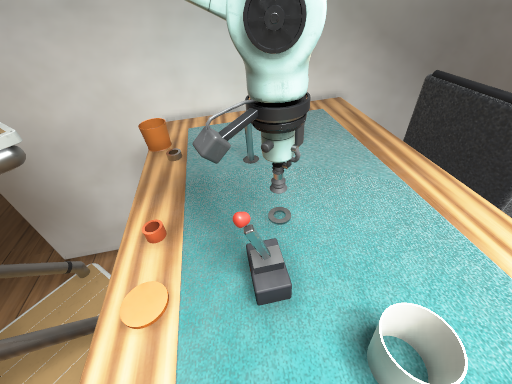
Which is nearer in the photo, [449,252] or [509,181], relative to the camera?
[449,252]

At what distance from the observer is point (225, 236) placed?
1.719 feet

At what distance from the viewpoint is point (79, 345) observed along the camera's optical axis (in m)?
0.953

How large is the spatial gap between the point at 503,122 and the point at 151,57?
1108 millimetres

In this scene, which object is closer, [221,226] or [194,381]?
[194,381]

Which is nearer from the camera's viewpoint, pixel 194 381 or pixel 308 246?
pixel 194 381

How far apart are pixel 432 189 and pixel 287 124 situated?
1.776ft

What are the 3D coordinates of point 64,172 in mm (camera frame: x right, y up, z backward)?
(-874, 89, -1114)

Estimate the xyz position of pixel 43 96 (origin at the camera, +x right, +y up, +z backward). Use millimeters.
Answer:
(-797, 358, -915)

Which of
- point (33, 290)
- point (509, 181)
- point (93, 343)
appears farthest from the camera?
point (33, 290)

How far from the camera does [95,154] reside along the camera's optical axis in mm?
1090

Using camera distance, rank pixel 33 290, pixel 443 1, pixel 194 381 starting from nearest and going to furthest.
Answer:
pixel 194 381 < pixel 443 1 < pixel 33 290

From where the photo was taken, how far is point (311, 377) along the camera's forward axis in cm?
32.6

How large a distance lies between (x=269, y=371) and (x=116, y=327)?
25.8 cm

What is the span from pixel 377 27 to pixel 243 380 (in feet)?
4.068

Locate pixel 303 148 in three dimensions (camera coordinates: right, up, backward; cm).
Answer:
(15.2, 13.9, -78.2)

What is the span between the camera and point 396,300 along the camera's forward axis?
0.396m

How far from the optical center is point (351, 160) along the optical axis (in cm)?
71.1

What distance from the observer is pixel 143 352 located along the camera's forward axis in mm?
370

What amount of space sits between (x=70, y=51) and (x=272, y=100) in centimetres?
99.0

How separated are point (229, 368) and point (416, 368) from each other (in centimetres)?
25.2

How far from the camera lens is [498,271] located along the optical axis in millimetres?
421

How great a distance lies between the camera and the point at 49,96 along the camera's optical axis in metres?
0.919
